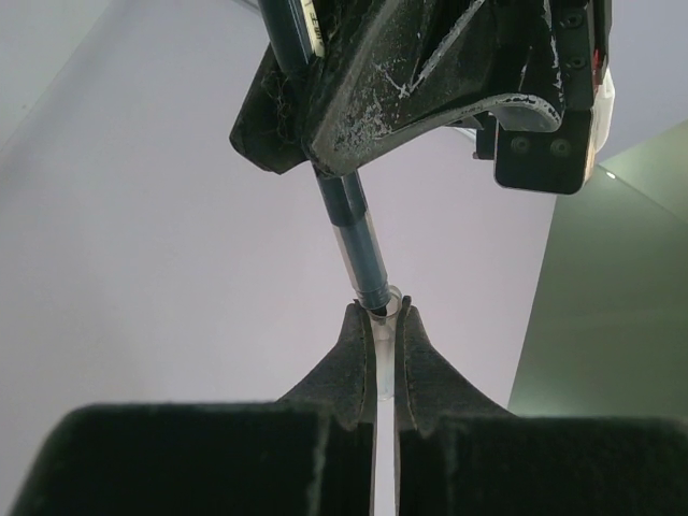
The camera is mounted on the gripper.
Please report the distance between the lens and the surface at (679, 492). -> 2.8 centimetres
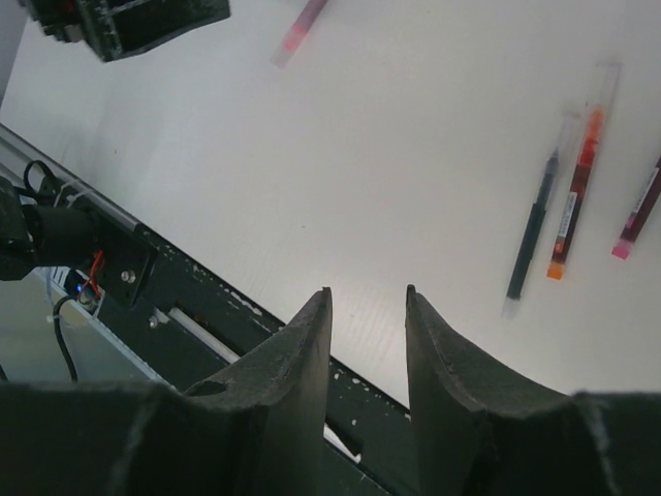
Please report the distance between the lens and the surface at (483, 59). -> 31.0 centimetres
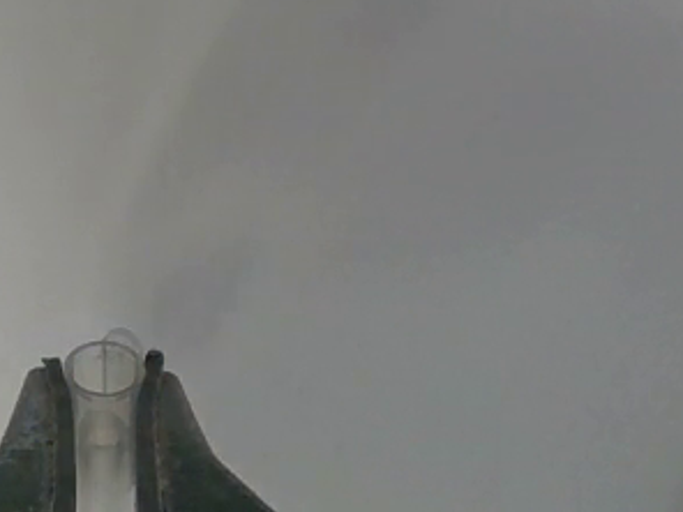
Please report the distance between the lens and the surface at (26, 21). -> 16.5 centimetres
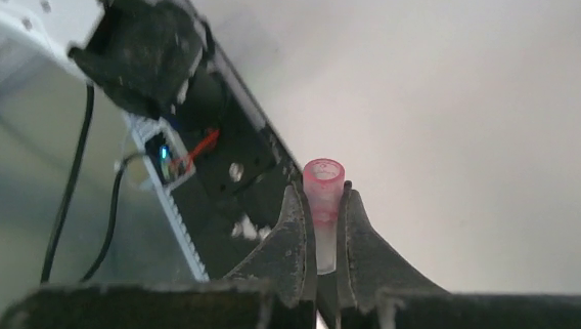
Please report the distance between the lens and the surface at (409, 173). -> 36.8 centimetres
